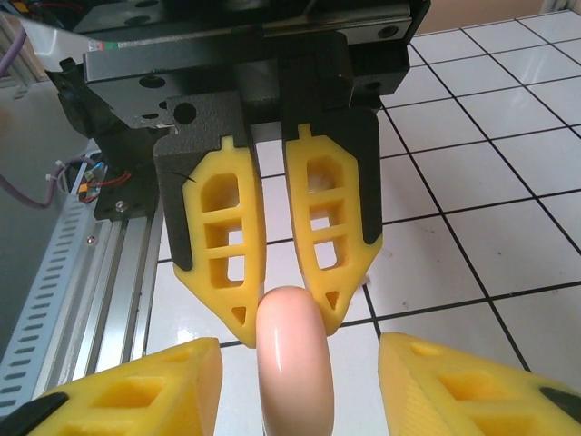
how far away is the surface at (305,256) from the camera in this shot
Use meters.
0.107m.

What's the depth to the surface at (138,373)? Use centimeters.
7.1cm.

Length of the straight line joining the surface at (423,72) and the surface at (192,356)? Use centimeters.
58.5cm.

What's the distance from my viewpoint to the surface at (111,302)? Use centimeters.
34.3cm.

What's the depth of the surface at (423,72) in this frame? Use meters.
0.550m.

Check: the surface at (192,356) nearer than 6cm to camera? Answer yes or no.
No.

